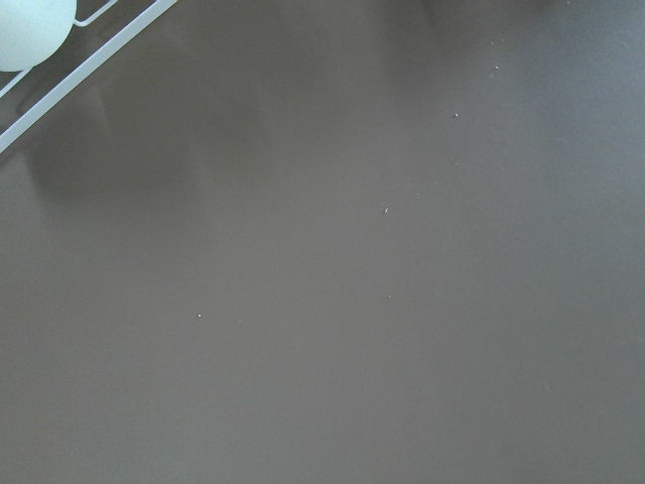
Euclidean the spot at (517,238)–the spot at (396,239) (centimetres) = 9.3
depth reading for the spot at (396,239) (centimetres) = 35.9
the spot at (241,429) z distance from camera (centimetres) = 35.6
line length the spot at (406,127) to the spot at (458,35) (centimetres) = 8.2
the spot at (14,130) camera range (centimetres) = 35.4
